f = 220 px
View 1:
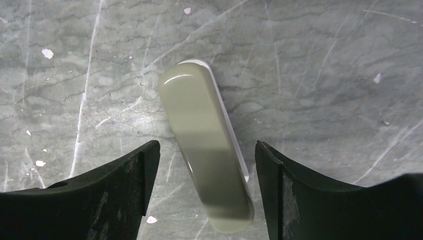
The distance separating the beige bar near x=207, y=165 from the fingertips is 0.029 metres.
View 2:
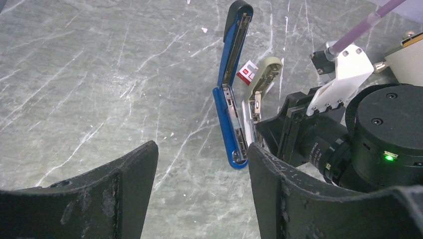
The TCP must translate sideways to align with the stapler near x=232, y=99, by 0.042 metres right.
